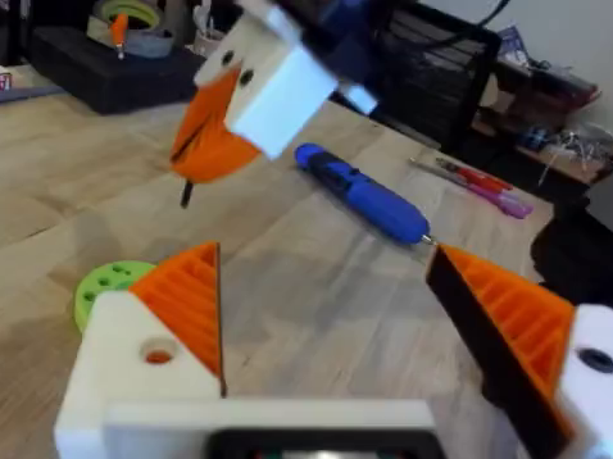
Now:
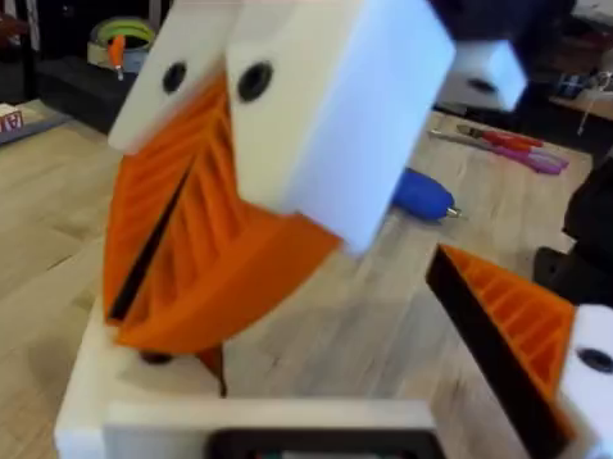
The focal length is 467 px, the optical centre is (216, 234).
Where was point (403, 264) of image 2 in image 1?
[376, 282]
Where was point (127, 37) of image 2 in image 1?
[130, 17]
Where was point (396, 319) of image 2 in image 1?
[366, 334]
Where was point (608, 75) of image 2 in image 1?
[571, 134]
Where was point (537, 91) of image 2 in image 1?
[509, 139]
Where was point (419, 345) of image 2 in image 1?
[385, 361]
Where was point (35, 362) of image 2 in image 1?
[2, 331]
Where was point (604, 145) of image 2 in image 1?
[560, 199]
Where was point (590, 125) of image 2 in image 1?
[549, 178]
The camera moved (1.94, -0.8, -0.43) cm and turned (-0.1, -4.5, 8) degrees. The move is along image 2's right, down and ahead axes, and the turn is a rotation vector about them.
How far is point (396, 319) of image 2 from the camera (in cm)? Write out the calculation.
Same point in image 1: (366, 334)
Lens distortion: small
Corrected for the turn = (366, 334) rotated by (0.1, 4.5, -8) degrees = (420, 311)
Parallax in x = 420 − 396 = 24 px
Pixels from centre = 420 − 216 = 204 px
Depth = (focal length × move right − pixels from centre × move ahead) / parallax = (467 × 1.94 − 204 × (-0.43)) / 24 = (905.98 − (-87.72)) / 24 = 993.7 / 24 = 41.4 cm
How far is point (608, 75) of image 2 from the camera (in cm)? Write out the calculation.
Same point in image 1: (571, 134)
Lens distortion: small
Corrected for the turn = (571, 134) rotated by (0.1, 4.5, -8) degrees = (614, 72)
Parallax in x = 614 − 608 = 6 px, too small to triangulate
Estimated depth ≈ 158.1 cm
